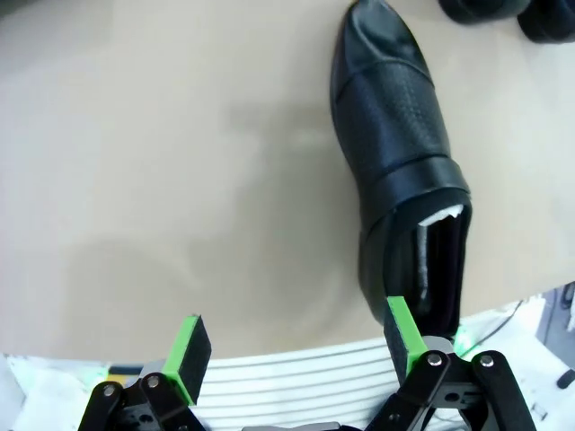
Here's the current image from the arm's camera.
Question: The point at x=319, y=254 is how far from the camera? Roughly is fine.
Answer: 28 centimeters

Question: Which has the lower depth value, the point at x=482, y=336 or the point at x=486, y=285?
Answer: the point at x=486, y=285

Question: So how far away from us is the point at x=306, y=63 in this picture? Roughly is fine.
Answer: 24 centimeters

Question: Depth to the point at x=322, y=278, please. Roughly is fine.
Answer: 29 centimeters

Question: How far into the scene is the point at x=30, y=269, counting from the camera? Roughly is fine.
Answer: 25 centimeters

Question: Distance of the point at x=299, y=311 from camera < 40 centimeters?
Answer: yep

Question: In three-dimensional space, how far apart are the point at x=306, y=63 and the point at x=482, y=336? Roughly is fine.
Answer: 54 centimeters

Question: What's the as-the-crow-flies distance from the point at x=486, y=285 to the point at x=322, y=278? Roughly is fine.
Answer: 20 centimeters

